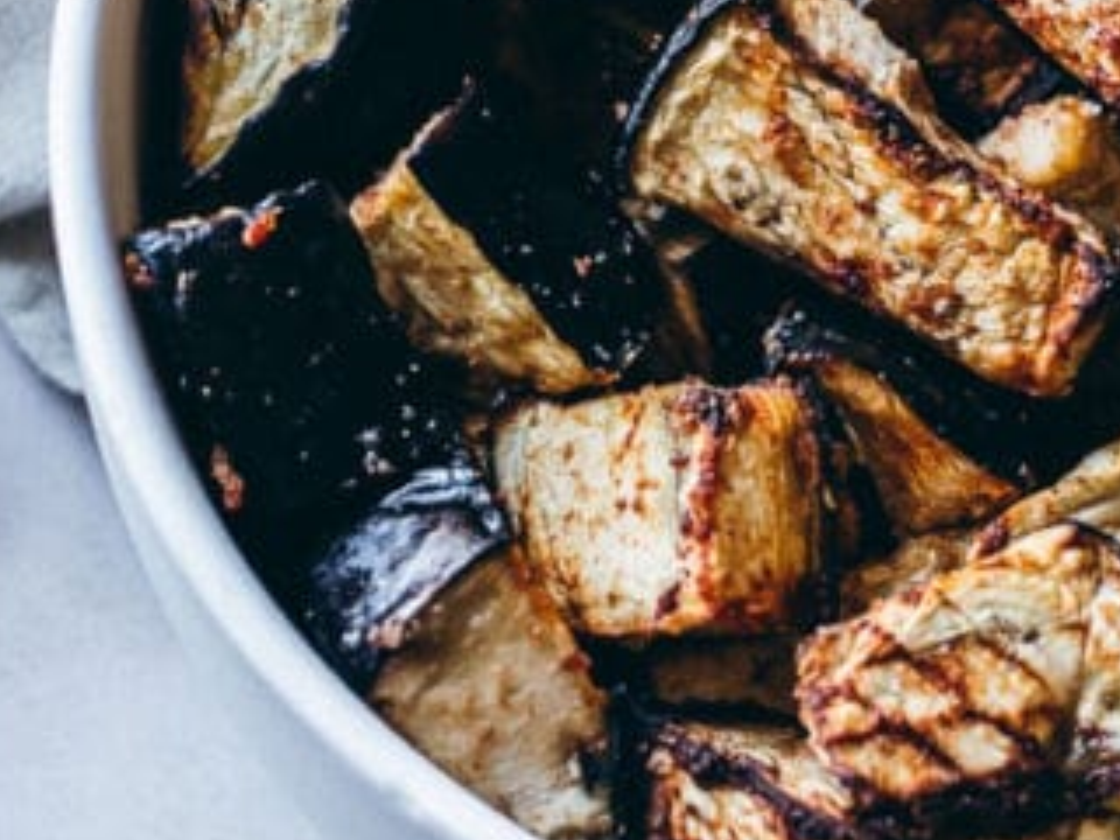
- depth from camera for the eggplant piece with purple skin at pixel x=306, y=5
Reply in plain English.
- In this image, the depth of the eggplant piece with purple skin at pixel x=306, y=5 is roughly 43.6 centimetres.
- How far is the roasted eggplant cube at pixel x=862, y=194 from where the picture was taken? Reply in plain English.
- The estimated depth of the roasted eggplant cube at pixel x=862, y=194 from the camera is 42.8 centimetres.
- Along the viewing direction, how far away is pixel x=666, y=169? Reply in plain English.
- Pixel x=666, y=169 is at a depth of 43.5 centimetres.
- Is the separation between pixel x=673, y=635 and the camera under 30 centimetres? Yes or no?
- no
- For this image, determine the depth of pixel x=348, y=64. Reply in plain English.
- The camera sees pixel x=348, y=64 at a depth of 43.4 centimetres.
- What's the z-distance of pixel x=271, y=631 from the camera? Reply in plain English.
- The camera's distance to pixel x=271, y=631 comes out to 40.8 centimetres.
